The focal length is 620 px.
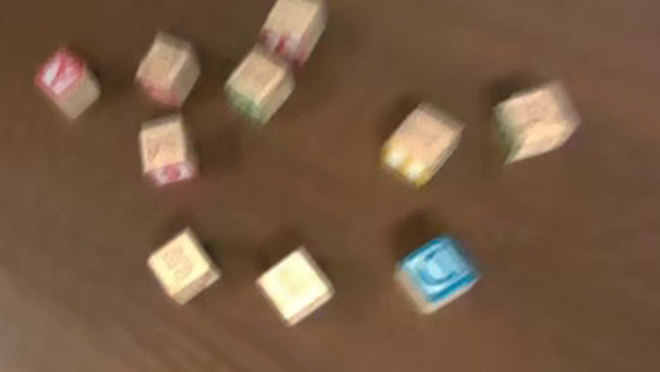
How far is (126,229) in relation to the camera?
41.3 cm

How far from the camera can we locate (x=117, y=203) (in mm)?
421

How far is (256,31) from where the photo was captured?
46.9cm

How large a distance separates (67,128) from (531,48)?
13.23 inches

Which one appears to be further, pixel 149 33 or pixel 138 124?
pixel 149 33

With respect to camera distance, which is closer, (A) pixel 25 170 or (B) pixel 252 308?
(B) pixel 252 308

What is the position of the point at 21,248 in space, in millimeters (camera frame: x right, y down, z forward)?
(-219, 45, 410)

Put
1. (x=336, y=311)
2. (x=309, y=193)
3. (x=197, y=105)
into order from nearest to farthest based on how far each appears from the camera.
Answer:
(x=336, y=311) → (x=309, y=193) → (x=197, y=105)

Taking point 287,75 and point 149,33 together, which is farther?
point 149,33

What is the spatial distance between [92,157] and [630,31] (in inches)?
14.95

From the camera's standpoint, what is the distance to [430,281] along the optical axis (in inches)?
14.30

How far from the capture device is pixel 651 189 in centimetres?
41.0

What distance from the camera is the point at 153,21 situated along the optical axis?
478 mm

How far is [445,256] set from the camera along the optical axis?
36.7 cm

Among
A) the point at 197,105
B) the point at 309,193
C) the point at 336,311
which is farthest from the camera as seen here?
the point at 197,105

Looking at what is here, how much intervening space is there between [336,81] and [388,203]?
98 millimetres

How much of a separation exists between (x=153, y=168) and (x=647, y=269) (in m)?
0.302

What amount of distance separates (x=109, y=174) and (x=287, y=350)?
0.583 feet

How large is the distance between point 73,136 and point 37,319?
138mm

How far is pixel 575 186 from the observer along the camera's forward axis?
0.413 meters

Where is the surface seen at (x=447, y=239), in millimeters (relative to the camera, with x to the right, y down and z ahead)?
(64, 30, 370)

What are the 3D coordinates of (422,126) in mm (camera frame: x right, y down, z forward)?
(54, -36, 397)

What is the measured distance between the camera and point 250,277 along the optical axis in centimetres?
39.8
